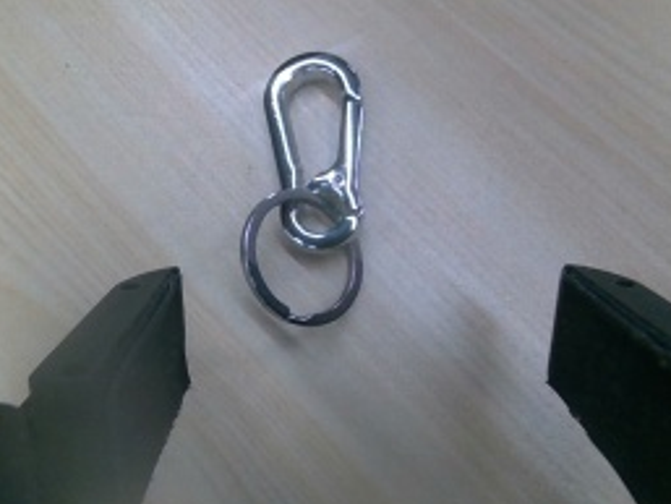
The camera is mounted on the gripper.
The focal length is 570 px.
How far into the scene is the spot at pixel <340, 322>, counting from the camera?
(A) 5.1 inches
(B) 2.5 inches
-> (A)
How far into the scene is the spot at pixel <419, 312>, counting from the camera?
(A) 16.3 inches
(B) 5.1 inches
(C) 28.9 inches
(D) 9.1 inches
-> (B)
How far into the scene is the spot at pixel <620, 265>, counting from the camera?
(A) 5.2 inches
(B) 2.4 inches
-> (A)
